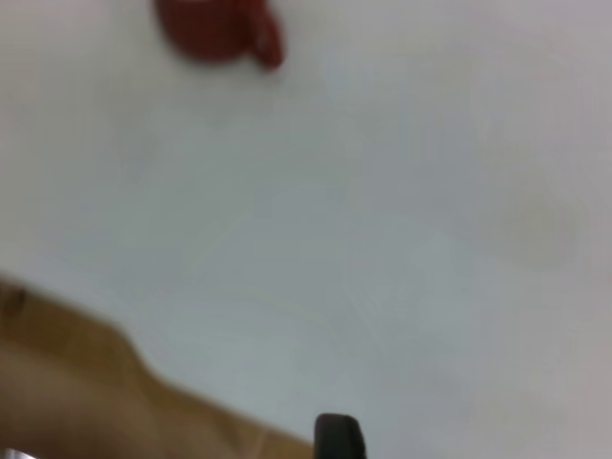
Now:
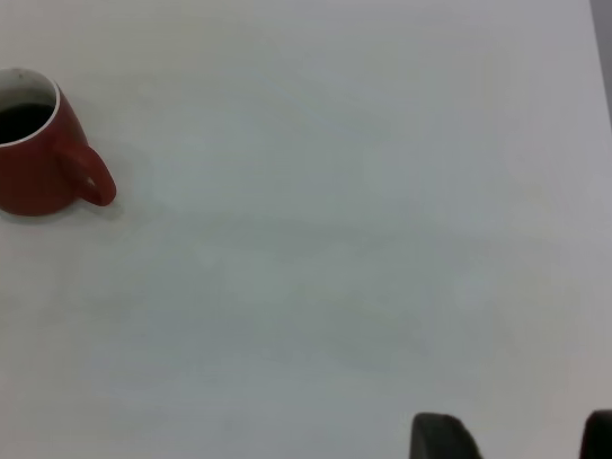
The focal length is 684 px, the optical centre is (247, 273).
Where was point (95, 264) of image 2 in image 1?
[248, 123]
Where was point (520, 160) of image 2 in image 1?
out of view
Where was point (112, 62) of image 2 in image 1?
out of view
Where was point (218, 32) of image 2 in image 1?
out of view
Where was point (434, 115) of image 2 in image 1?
out of view
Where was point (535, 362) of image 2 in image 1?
out of view
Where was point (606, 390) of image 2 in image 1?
out of view
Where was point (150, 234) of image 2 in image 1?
[307, 104]
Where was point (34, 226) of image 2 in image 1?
[199, 71]
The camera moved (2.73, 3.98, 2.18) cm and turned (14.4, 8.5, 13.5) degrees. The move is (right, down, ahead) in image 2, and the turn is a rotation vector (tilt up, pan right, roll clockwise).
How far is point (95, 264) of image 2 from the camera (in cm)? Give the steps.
Same point in image 1: (248, 123)
Lens distortion: small
Corrected for the turn = (248, 123) rotated by (-14.4, -8.5, -13.5) degrees = (133, 311)
Disparity in y = 311 - 264 = 47 px
Pixels from centre = 311 - 273 = 38 px
Depth = (focal length * move down - pixels from centre * move ahead) / disparity = (684 * 3.98 - 38 * 2.18) / 47 = (2722.32 - 82.84) / 47 = 2639.48 / 47 = 56.2 cm
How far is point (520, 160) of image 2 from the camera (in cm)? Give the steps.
Same point in image 1: out of view, so can't triangulate
Estimated depth ≈ 61.5 cm
